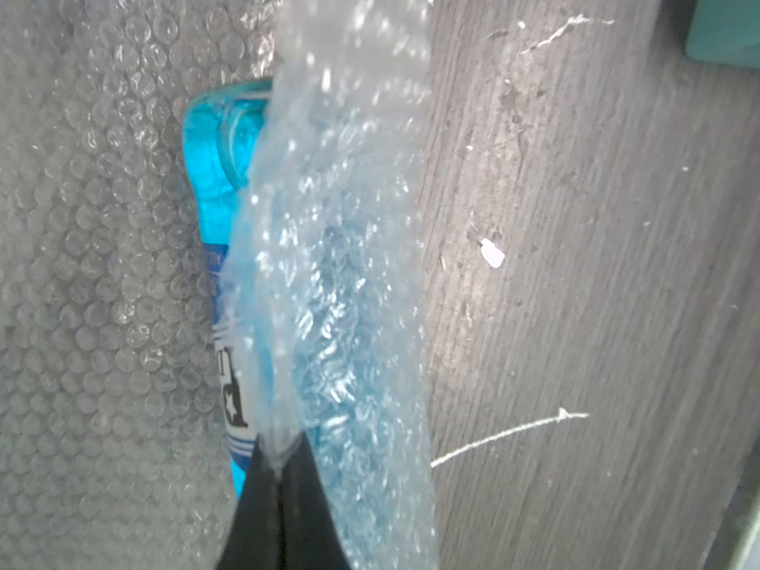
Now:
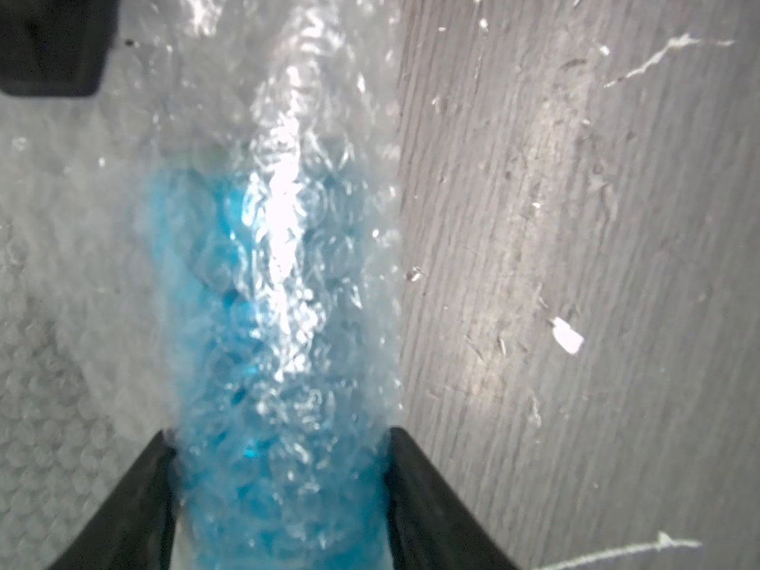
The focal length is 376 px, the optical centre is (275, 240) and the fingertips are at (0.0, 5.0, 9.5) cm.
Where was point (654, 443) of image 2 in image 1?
[556, 337]
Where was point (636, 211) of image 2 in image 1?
[544, 152]
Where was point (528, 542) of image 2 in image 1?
[461, 422]
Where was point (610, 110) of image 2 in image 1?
[525, 72]
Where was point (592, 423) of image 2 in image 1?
[510, 324]
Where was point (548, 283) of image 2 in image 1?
[478, 211]
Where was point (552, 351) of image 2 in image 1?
[480, 266]
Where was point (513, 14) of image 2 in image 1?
out of view
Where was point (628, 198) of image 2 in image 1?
[538, 143]
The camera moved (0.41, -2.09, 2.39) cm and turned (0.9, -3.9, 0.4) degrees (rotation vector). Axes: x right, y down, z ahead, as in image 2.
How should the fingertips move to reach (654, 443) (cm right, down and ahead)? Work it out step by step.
In image 1: (556, 337)
Lens distortion: small
With the camera's turn undone = (556, 337) rotated by (-0.9, 3.9, -0.4) degrees = (600, 347)
Disparity in y = 347 - 443 = -96 px
Pixels from centre = 347 - 240 = 107 px
Depth = (focal length × move down - pixels from centre × move ahead) / disparity = (376 × (-2.09) - 107 × 2.39) / (-96) = (-785.84 - 255.73) / (-96) = -1041.57 / (-96) = 10.8 cm
Right of the camera ≈ 10.9 cm
Down from the camera ≈ 5.5 cm
From the fingertips = (right, down, depth) - fingertips = (10.9, 5.5, 10.8) - (0.0, 5.0, 9.5) = (10.9, 0.5, 1.3) cm
Between the fingers? no
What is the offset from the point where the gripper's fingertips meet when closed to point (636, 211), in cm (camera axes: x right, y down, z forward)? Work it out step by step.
In image 1: (544, 152)
Lens distortion: small, but non-square pixels can throw off triangulation
Depth by eye ≈ 10.7 cm
Right of the camera = (x - centre x) × depth / focal length = (636 - 275) × 10.7 / 376 = 10.3 cm
Down from the camera = (y - centre y) × depth / focal length = (211 - 240) × 10.7 / 376 = -0.8 cm
From the fingertips = (right, down, depth) - fingertips = (10.3, -0.8, 10.7) - (0.0, 5.0, 9.5) = (10.3, -5.8, 1.2) cm
Between the fingers? no
